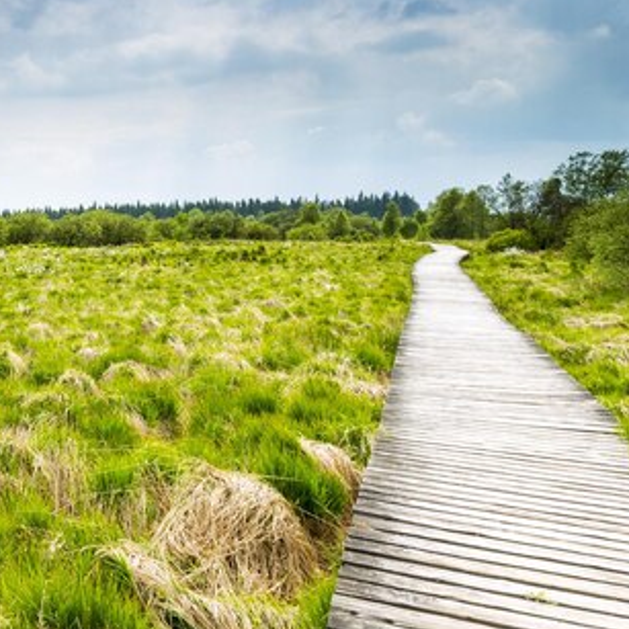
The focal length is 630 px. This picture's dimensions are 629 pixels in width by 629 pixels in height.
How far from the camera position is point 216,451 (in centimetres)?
644

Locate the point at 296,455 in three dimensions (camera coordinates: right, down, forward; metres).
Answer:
(-0.23, 1.24, 6.15)

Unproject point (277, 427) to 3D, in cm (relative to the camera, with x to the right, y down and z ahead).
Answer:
(-44, 112, 689)

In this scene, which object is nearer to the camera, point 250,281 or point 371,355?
point 371,355

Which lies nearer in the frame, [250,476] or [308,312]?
[250,476]

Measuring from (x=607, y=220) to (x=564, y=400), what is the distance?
17.3 m

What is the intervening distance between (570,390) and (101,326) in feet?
28.3

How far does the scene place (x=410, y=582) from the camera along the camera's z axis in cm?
454

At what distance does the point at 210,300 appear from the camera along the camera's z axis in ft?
55.7

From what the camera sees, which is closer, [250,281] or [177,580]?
[177,580]

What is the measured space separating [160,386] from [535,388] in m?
5.26

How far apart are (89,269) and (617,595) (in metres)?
24.8

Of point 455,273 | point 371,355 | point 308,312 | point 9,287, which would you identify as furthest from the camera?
point 455,273

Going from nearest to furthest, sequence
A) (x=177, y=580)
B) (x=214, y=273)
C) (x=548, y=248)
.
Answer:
(x=177, y=580) → (x=214, y=273) → (x=548, y=248)

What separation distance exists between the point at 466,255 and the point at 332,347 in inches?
1457

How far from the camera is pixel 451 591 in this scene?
4.46m

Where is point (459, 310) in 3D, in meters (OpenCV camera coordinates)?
(3.76, -0.28, 17.83)

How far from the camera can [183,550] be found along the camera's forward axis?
4695 millimetres

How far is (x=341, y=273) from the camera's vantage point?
1043 inches

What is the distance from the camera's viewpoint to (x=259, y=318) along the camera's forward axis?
46.4 feet

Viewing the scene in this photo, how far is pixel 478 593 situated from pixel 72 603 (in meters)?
2.45

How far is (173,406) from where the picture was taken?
794cm

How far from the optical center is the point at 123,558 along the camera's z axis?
4188 millimetres
